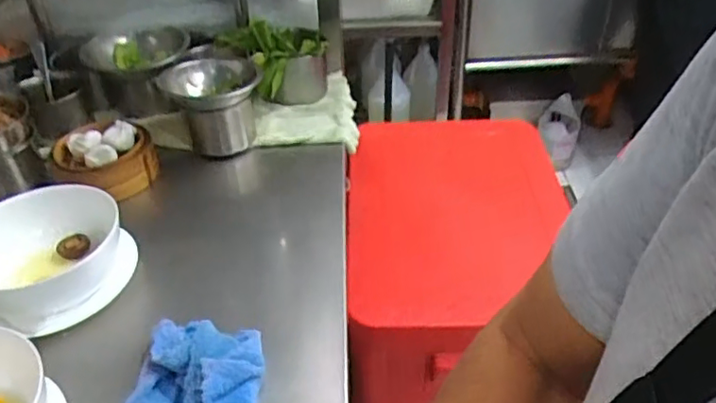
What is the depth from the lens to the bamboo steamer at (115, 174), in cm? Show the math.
Opposite edges: (49, 162), (159, 162)
Actual span parallel to the image plane ≈ 16.6 cm
Span in the image = 159 - 49 = 110 px
Focal length ≈ 600 px
Distance = focal length · actual span / span in the image = 600 · 16.6 / 110 = 90.5 cm
